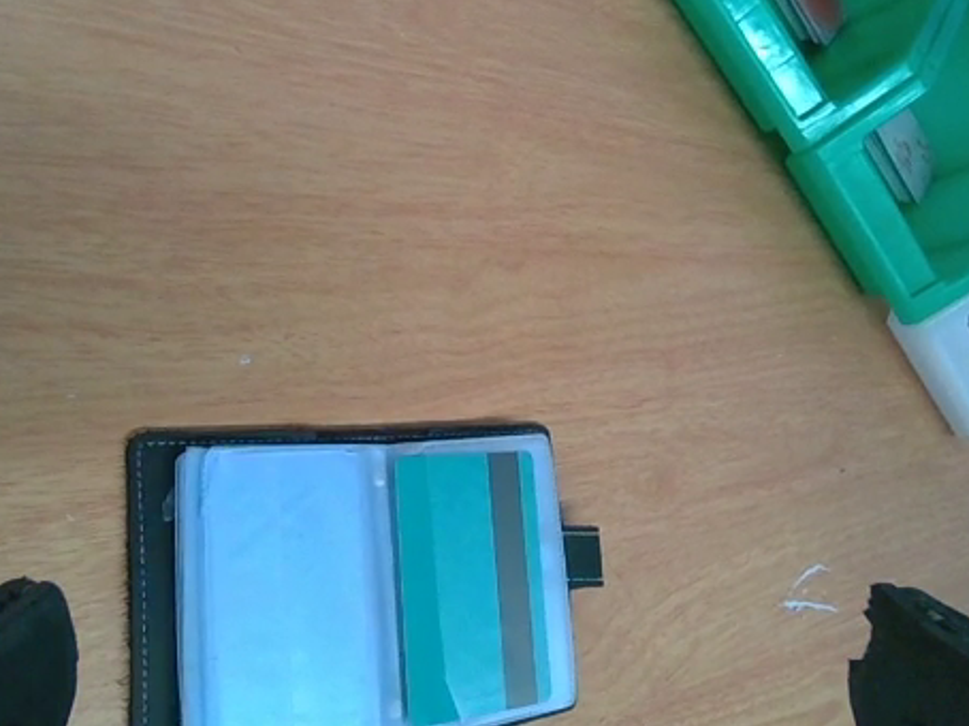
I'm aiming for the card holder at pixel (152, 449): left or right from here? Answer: Left.
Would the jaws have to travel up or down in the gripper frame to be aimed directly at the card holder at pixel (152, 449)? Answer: Down.
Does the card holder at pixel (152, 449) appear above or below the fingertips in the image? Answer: Above.
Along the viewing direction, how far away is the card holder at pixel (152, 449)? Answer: 236mm.
